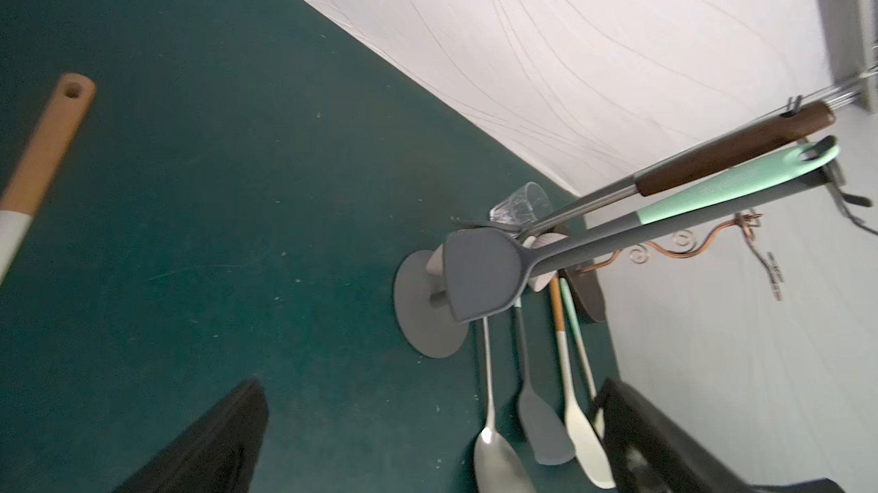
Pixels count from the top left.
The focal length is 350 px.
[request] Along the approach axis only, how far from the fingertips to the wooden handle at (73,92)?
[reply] 0.242 metres
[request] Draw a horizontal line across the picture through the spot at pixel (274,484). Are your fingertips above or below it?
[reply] above
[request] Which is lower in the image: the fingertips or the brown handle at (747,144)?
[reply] the fingertips
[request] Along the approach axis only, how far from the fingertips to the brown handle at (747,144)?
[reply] 0.167 metres
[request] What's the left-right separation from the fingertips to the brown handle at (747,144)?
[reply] right by 0.216 metres
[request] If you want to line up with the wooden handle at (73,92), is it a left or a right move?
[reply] left
